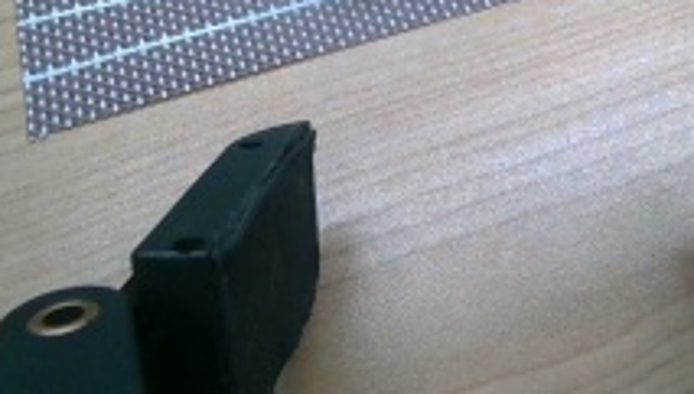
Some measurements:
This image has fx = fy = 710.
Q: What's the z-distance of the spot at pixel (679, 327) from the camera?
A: 99 mm.
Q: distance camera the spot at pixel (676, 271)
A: 102 mm.
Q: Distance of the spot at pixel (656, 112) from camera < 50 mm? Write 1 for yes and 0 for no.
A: 0
